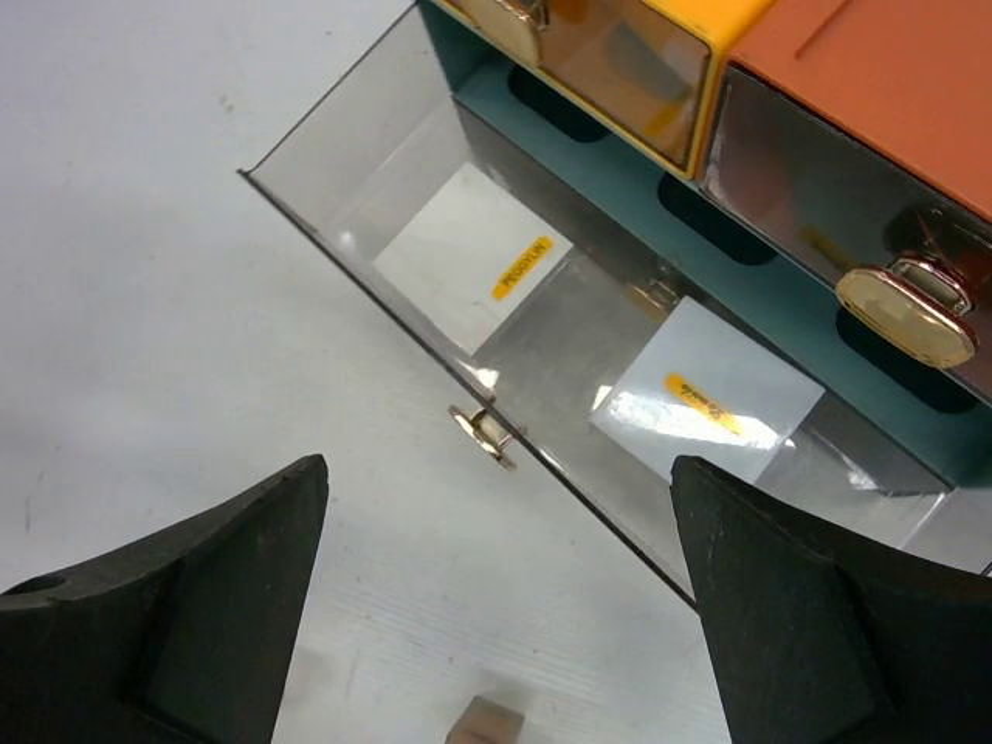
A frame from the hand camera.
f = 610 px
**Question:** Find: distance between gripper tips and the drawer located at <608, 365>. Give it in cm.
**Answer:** 24.7

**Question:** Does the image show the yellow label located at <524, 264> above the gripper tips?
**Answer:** yes

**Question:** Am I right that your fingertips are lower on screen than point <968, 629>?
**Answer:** no

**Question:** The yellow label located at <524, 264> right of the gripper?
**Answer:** yes

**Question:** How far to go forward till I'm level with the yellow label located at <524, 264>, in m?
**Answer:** 0.161

